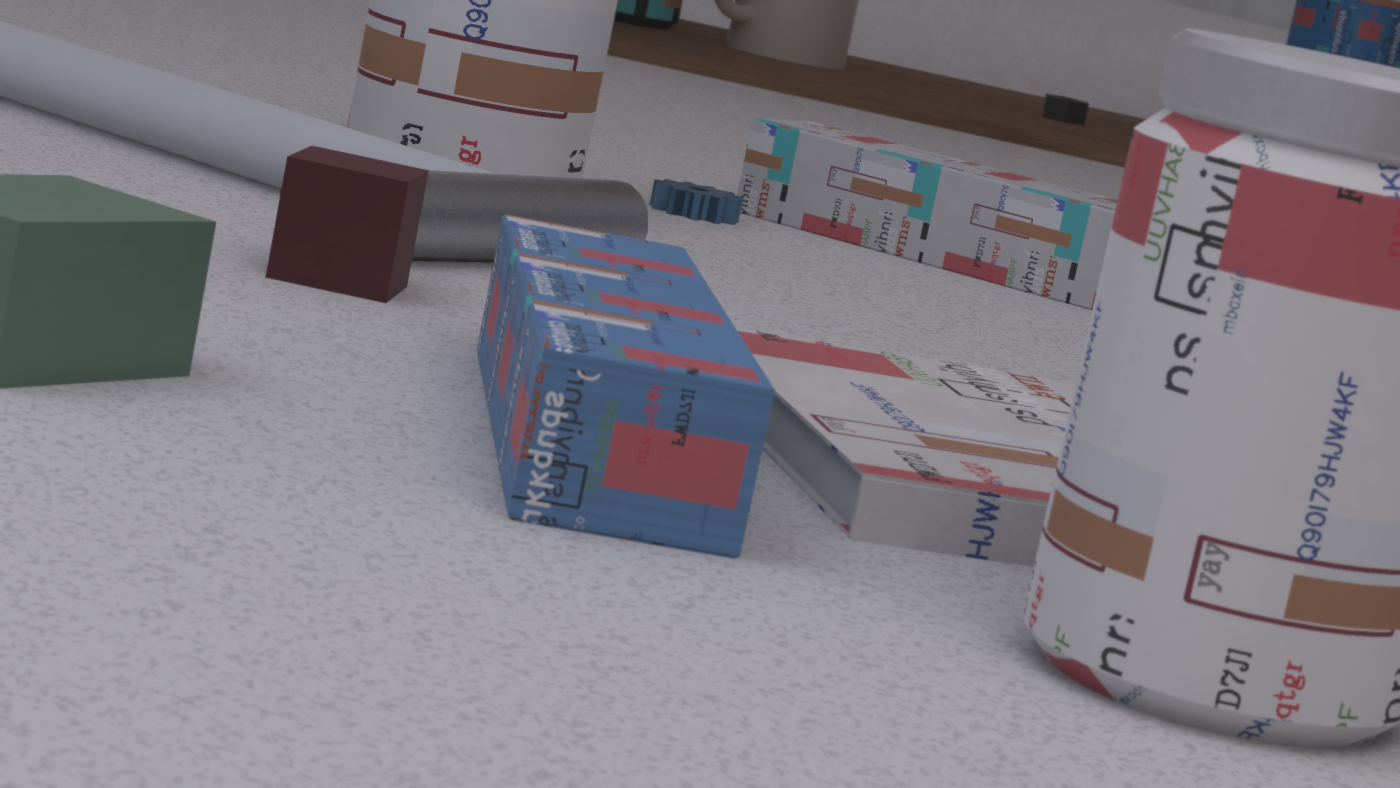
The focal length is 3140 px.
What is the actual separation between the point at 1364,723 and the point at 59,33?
88.3 cm

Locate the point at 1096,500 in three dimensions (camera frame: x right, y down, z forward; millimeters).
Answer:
(74, 20, 583)

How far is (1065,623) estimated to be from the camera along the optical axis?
58.8 cm

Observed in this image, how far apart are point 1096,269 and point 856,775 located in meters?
0.643

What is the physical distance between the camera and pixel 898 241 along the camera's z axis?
1.168 m

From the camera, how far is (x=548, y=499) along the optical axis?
2.063ft

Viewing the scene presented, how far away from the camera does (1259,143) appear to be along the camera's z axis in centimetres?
56.2

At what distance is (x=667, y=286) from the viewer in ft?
2.397

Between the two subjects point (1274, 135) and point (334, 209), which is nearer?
point (1274, 135)

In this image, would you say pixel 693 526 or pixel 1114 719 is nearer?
pixel 1114 719

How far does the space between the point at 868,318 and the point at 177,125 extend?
0.235m

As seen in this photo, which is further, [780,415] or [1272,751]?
[780,415]

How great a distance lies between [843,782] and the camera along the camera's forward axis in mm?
500

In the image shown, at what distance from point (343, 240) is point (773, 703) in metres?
0.341

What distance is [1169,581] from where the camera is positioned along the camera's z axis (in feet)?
1.875

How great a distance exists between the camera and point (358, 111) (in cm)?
106.2

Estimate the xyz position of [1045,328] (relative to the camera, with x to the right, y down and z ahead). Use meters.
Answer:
(0.117, -0.022, 1.060)
